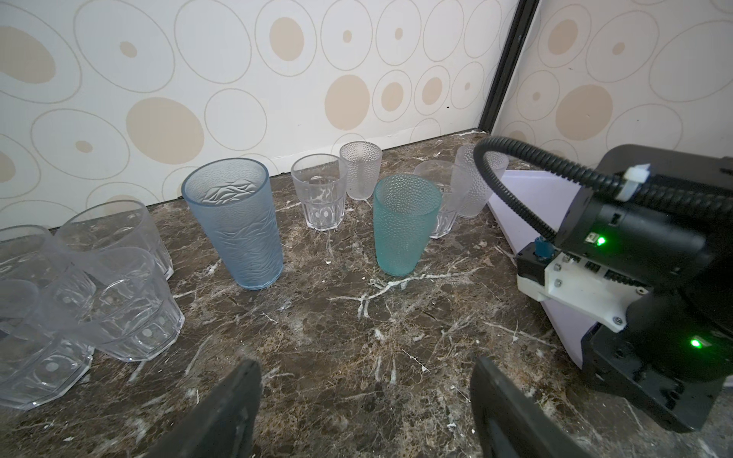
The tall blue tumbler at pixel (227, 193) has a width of 7.3 cm.
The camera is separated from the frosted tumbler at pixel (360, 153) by 47.2 cm.
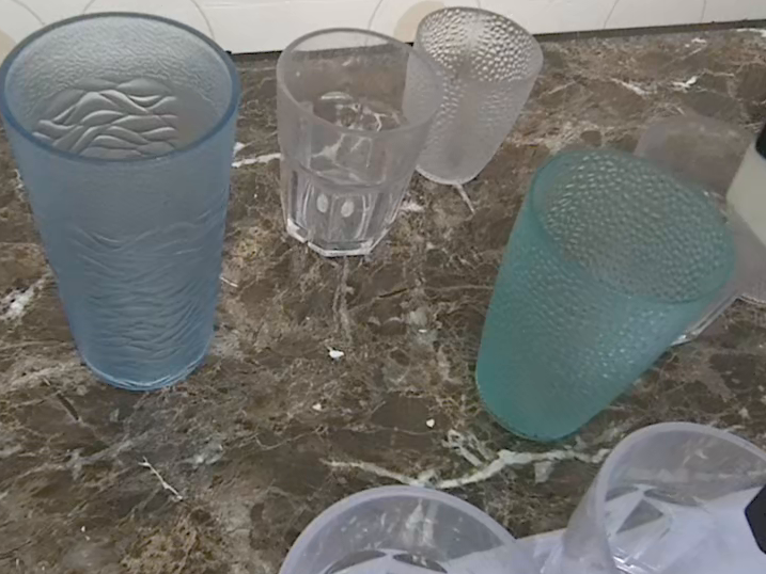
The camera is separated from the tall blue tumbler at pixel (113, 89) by 28.9 cm.
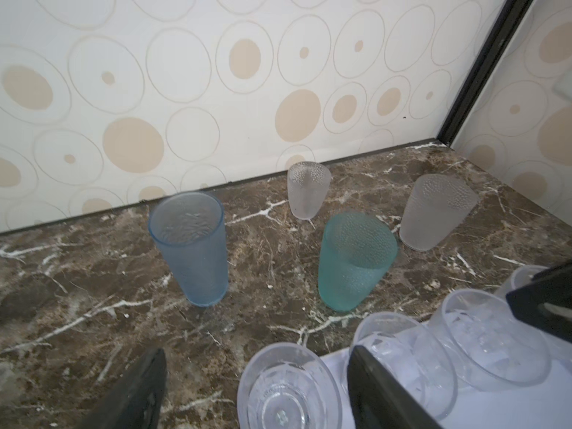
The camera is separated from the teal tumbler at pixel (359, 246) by 27.7 cm.
